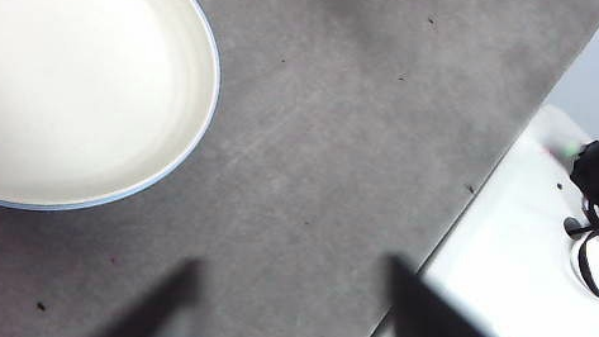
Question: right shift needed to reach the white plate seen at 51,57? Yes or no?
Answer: no

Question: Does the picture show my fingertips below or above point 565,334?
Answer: above

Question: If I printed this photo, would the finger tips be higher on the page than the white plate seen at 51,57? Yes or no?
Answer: no

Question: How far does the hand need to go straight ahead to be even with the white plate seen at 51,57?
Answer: ~8.5 in

